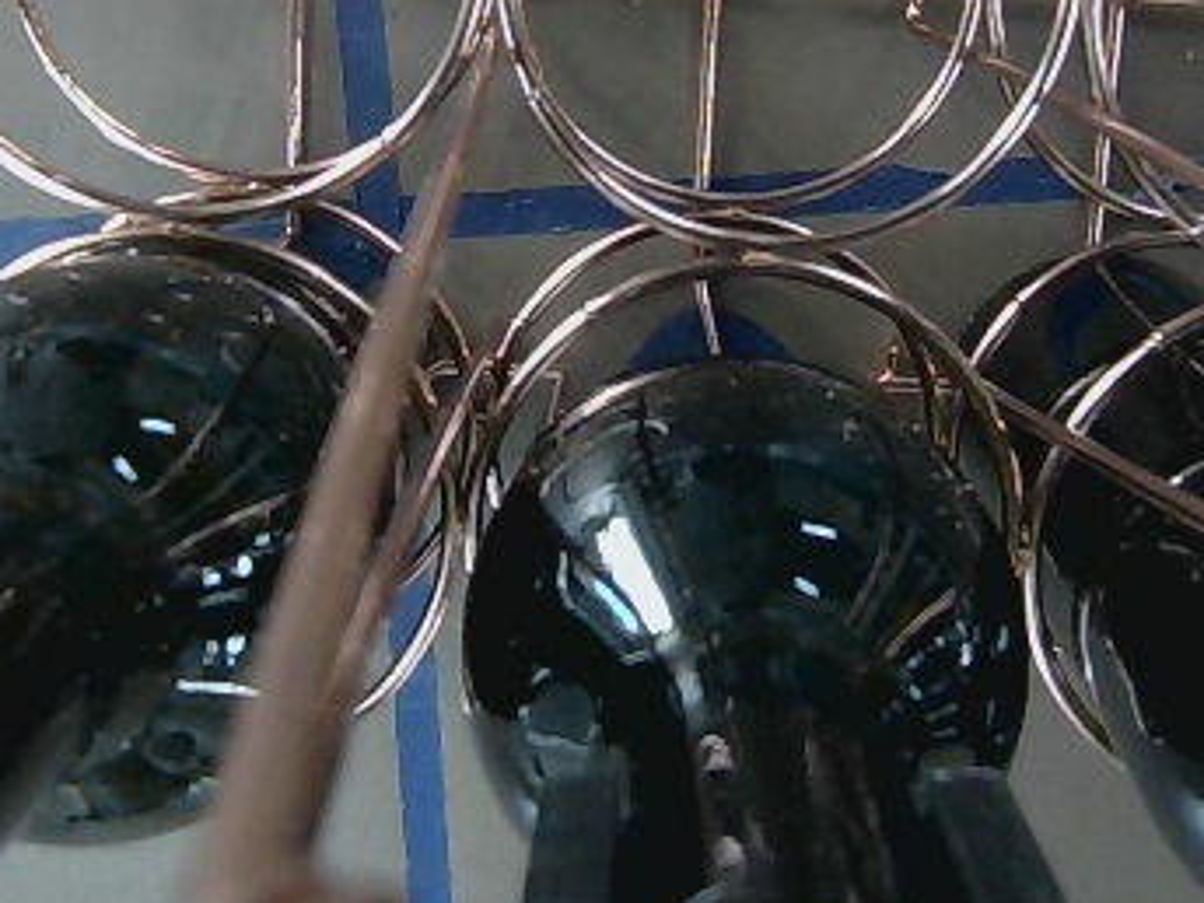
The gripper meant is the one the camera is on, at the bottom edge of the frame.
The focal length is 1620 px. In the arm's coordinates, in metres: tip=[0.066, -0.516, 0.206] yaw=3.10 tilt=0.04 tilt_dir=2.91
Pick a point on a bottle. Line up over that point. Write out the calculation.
Bottle: pixel (50, 502)
Where the gripper would land: (674, 447)
Offset right in the picture ~ -0.071 m
Offset up in the picture ~ 0.037 m (measured in the arm's xy plane; from this camera angle, the point appears below the landing spot)
Picture right, in the arm's axes = (cos(yaw), sin(yaw)) = (cos(3.10), sin(3.10)) = (-0.999, 0.042)
Picture up, in the arm's axes = (-sin(yaw), cos(yaw)) = (-0.042, -0.999)
Move = offset right * picture right + offset up * picture up = -0.071 * (-0.999, 0.042) + 0.037 * (-0.042, -0.999) = (0.069, -0.040) m
Goal = tip + move = (0.066, -0.516) + (0.069, -0.040) = (0.135, -0.556) m
Distance to move = sqrt(0.069**2 + (-0.040)**2) = 0.080 m
Lined up before moving (within 0.02 m)? 0.080 >= 0.02, so no
